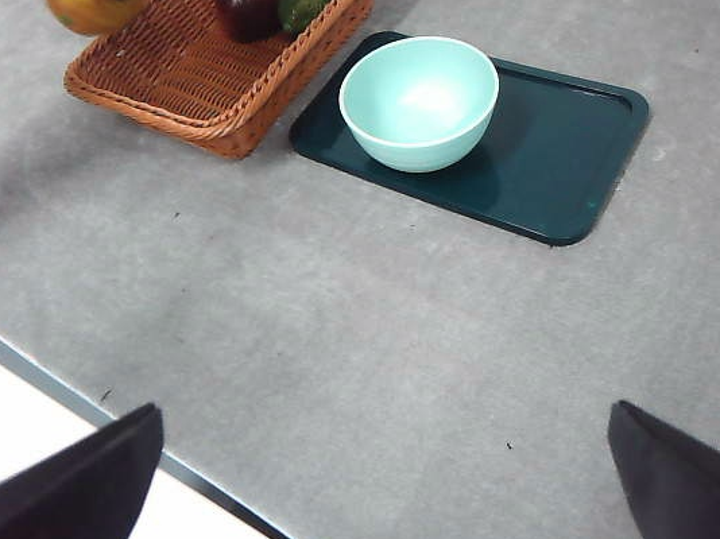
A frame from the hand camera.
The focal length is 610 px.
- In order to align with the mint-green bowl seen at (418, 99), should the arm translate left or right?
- Should be right.
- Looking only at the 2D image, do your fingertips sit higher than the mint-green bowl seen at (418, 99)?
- No.
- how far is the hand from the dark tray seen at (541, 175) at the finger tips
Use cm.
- It's 38.0 cm.
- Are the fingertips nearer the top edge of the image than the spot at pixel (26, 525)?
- Yes.
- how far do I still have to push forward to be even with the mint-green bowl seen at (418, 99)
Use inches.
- It's 16.7 in.
